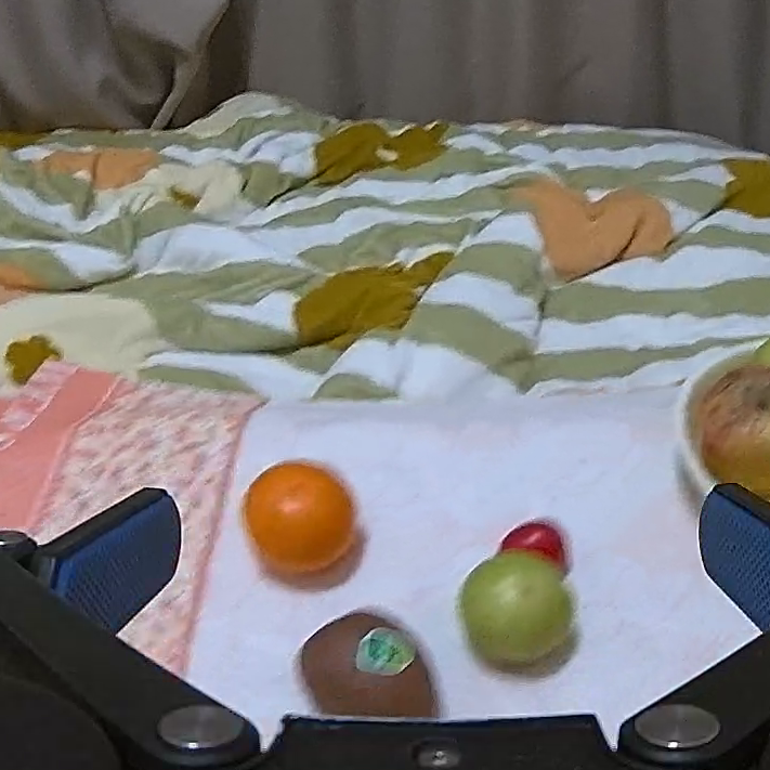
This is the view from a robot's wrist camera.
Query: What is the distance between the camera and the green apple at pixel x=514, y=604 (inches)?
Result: Maybe 13.2 inches.
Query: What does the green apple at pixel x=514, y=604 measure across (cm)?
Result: Somewhere near 4.9 centimetres.
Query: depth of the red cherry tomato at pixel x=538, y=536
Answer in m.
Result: It's about 0.387 metres away.
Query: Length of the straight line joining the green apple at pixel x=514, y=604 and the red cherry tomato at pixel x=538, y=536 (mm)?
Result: About 57 millimetres.
